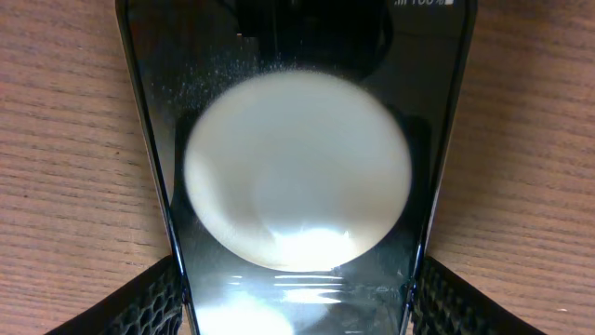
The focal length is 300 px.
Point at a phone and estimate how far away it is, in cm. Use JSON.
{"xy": [203, 45], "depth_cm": 6.2}
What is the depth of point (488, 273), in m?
0.10
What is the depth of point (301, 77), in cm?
6.4
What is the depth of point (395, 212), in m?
0.08
